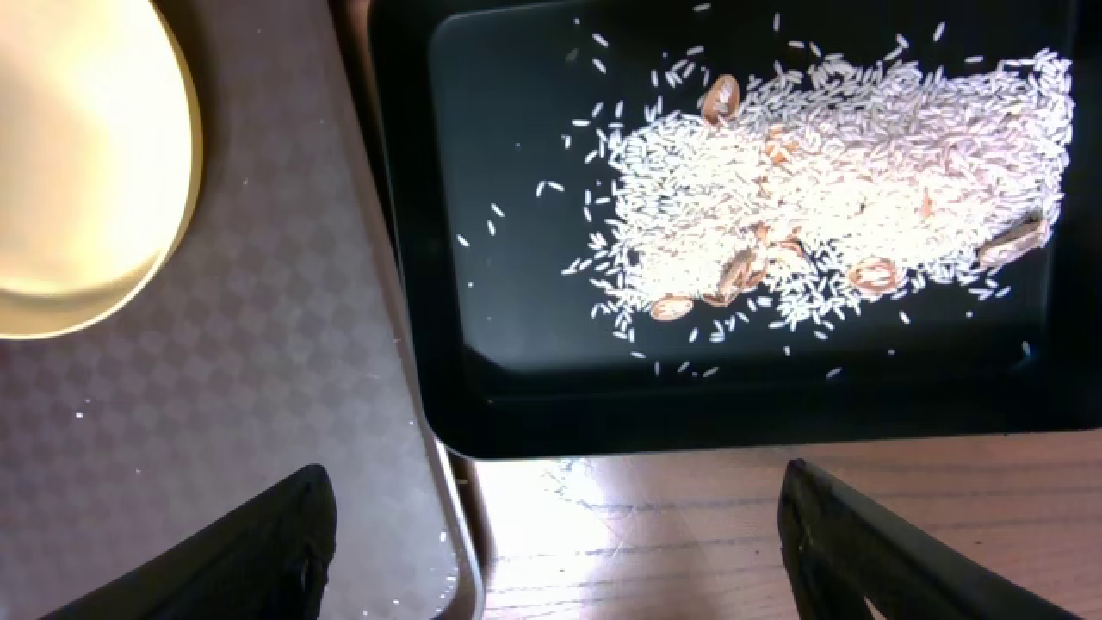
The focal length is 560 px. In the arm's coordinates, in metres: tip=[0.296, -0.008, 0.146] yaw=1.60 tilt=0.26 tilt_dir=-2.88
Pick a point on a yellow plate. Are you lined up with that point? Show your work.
Yellow plate: pixel (100, 135)
Spot straight below the gripper: (569, 326)
Gap right in the picture: about -0.208 m
Gap up in the picture: about 0.083 m
Picture right, in the arm's axes = (cos(yaw), sin(yaw)) = (cos(1.60), sin(1.60)) = (-0.029, 1.000)
Picture up, in the arm's axes = (-sin(yaw), cos(yaw)) = (-1.000, -0.029)
Move = gap right * picture right + gap up * picture up = -0.208 * (-0.029, 1.000) + 0.083 * (-1.000, -0.029) = (-0.077, -0.210) m
New position = tip + move = (0.296, -0.008) + (-0.077, -0.210) = (0.219, -0.218) m
Length of the move = sqrt((-0.077)^2 + (-0.210)^2) = 0.224 m
Lined up (within 0.02 m)? 0.224 >= 0.02, so no
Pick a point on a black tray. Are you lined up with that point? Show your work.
Black tray: pixel (538, 390)
Spot straight below the gripper: (569, 326)
Gap right in the picture: about -0.014 m
Gap up in the picture: about -0.031 m
Picture right, in the arm's axes = (cos(yaw), sin(yaw)) = (cos(1.60), sin(1.60)) = (-0.029, 1.000)
Picture up, in the arm's axes = (-sin(yaw), cos(yaw)) = (-1.000, -0.029)
Move = gap right * picture right + gap up * picture up = -0.014 * (-0.029, 1.000) + (-0.031) * (-1.000, -0.029) = (0.031, -0.013) m
New position = tip + move = (0.296, -0.008) + (0.031, -0.013) = (0.327, -0.021) m
Length of the move = sqrt(0.031^2 + (-0.013)^2) = 0.034 m
Lined up (within 0.02 m)? 0.034 >= 0.02, so no
